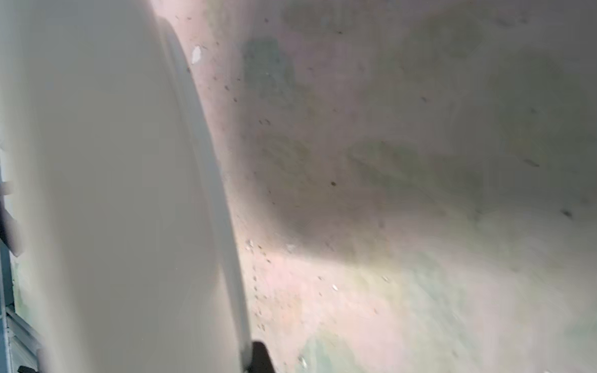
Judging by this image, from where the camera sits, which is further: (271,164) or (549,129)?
(271,164)

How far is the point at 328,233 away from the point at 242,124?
81 millimetres

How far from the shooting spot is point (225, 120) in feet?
0.716

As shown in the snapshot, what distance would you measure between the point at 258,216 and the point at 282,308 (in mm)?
53

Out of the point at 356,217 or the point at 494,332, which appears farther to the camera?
the point at 356,217

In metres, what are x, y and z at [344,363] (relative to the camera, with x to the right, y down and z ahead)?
(0.021, 0.086, 0.195)

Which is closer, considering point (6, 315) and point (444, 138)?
point (444, 138)

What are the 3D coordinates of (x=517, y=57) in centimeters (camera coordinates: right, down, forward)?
(7.6, -4.5, 14.0)

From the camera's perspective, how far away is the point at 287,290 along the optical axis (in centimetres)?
20.9

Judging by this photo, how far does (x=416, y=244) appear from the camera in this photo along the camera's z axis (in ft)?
0.551

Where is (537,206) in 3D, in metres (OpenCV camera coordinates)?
(0.083, 0.006, 0.144)

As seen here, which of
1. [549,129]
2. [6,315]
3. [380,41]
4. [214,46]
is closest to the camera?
[549,129]

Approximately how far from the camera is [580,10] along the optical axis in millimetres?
130

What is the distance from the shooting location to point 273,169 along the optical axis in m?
0.204

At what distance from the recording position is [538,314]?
0.149 m

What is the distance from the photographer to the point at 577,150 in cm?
13.6

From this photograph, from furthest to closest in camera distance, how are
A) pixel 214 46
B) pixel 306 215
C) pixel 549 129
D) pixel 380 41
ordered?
pixel 214 46 > pixel 306 215 > pixel 380 41 > pixel 549 129

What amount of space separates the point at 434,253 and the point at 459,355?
0.040 metres

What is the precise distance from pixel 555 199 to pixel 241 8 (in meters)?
0.172

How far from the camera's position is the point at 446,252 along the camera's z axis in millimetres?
162

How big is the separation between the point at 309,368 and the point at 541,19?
18.5 centimetres

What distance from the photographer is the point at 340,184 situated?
183 millimetres

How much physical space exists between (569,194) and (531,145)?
0.061 ft
